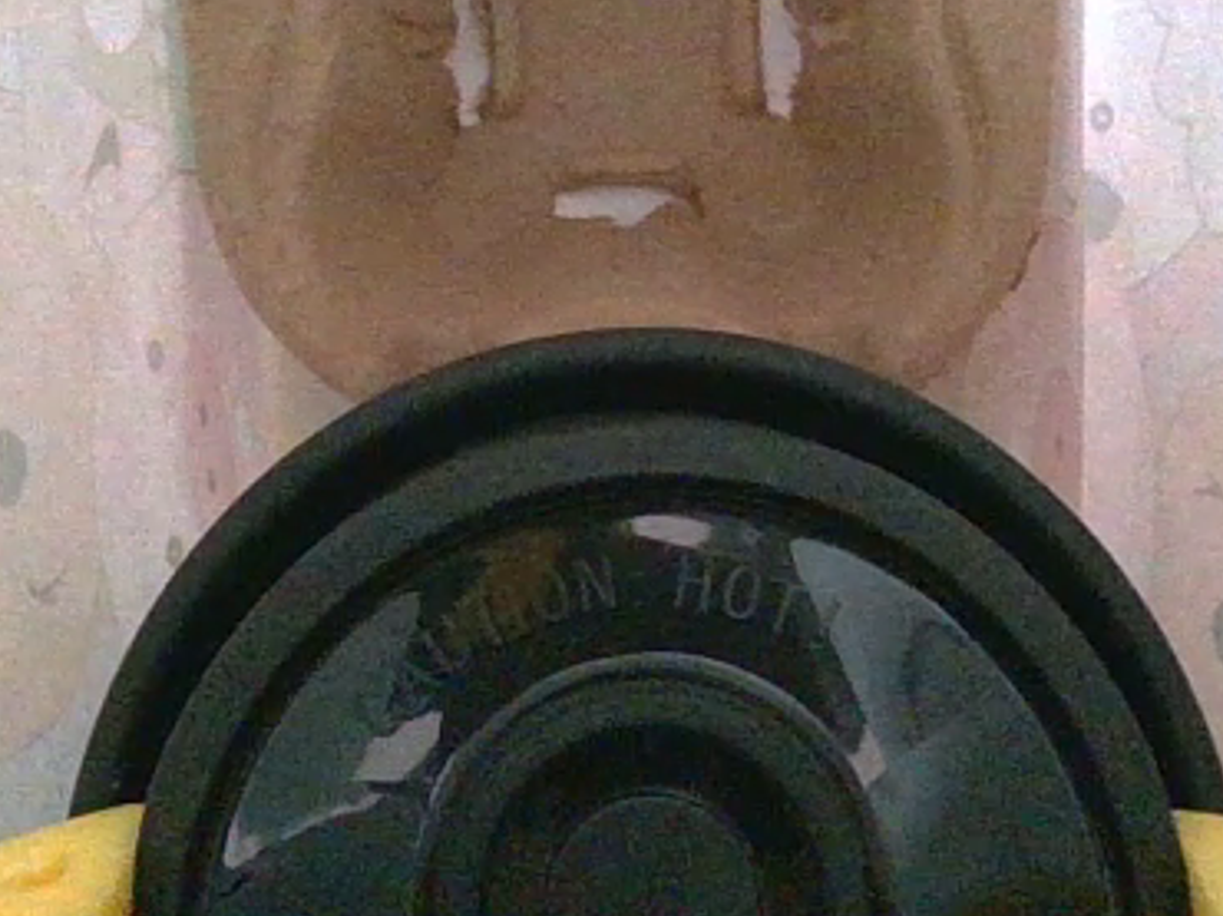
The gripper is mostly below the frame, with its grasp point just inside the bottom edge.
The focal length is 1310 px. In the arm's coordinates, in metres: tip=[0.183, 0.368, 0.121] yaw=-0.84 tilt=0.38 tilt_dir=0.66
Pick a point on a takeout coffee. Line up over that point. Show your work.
Takeout coffee: pixel (652, 841)
Going straight down, the gripper lands at: (657, 882)
Error right in the image: about -0.001 m
Error up in the image: about 0.009 m
Image right, in the arm's axes = (cos(yaw), sin(yaw)) = (cos(-0.84), sin(-0.84)) = (0.667, -0.745)
Image up, in the arm's axes = (-sin(yaw), cos(yaw)) = (0.745, 0.667)
Move = error right * image right + error up * image up = -0.001 * (0.667, -0.745) + 0.009 * (0.745, 0.667) = (0.006, 0.007) m
Target = tip + move = (0.183, 0.368) + (0.006, 0.007) = (0.189, 0.375) m
Distance to move = sqrt(0.006^2 + 0.007^2) = 0.009 m
Already lined up (within 0.02 m)? 0.009 < 0.02, so yes
